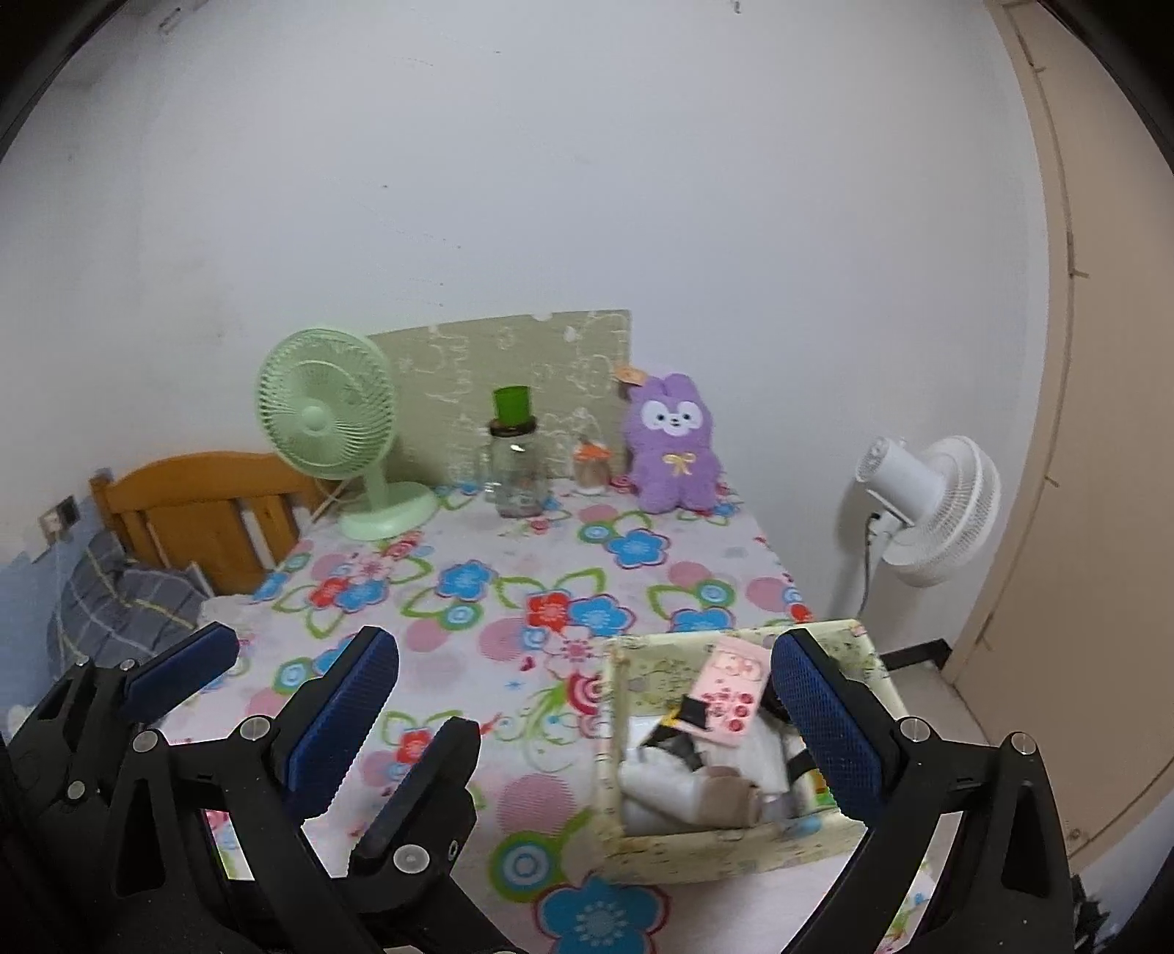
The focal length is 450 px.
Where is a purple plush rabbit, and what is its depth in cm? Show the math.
Location: (673, 445)
Opposite edges: (627, 448), (712, 442)
Size in the image = sqrt((712 - 627)^2 + (448 - 442)^2) = 85 px
Physical size: about 12.7 cm
Depth = focal length * physical size / size in the image = 450 * 12.7 / 85 = 67.2 cm
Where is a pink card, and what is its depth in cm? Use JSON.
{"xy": [731, 690], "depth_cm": 23.8}
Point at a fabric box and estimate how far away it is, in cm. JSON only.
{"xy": [734, 852], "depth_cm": 16.8}
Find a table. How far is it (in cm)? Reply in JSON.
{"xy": [514, 558], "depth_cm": 57.1}
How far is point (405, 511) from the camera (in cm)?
66.7
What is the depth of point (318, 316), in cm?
64.4
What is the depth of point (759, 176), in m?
0.557
